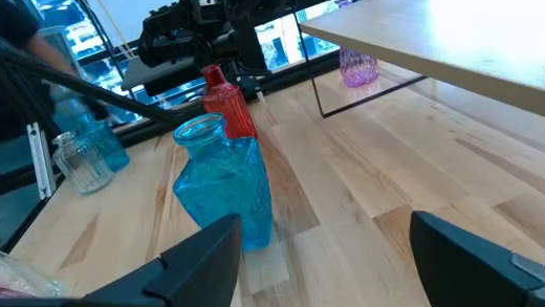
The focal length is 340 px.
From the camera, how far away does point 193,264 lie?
0.229 ft

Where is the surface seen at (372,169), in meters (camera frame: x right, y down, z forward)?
(0.114, 0.018, 0.377)

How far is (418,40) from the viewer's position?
244 mm

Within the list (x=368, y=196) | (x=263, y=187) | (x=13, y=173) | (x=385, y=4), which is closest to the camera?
(x=263, y=187)

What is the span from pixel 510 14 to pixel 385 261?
0.201 metres

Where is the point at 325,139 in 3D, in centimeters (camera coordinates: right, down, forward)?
(7.5, -1.9, 47.4)

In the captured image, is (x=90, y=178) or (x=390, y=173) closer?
(x=390, y=173)

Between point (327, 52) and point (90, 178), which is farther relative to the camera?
point (327, 52)

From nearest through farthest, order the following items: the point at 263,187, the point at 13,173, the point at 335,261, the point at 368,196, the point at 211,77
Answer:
1. the point at 335,261
2. the point at 263,187
3. the point at 368,196
4. the point at 211,77
5. the point at 13,173

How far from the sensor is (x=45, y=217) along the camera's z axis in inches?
21.72

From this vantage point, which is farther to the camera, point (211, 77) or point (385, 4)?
point (211, 77)

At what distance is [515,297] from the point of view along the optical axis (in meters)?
0.059

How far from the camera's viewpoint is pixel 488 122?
0.380 metres

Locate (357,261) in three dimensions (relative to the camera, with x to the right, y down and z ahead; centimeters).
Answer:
(7.1, 8.9, 27.2)

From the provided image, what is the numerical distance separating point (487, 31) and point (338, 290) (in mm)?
209

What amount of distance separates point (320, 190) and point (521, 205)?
188 mm

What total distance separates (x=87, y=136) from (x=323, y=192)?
42.3 cm

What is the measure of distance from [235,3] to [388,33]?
29.6 cm

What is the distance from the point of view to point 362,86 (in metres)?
0.600

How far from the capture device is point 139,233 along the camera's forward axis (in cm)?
42.2

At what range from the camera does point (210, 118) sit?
0.289m

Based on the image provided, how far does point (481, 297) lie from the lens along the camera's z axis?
2.67 inches

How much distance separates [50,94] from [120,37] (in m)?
2.710
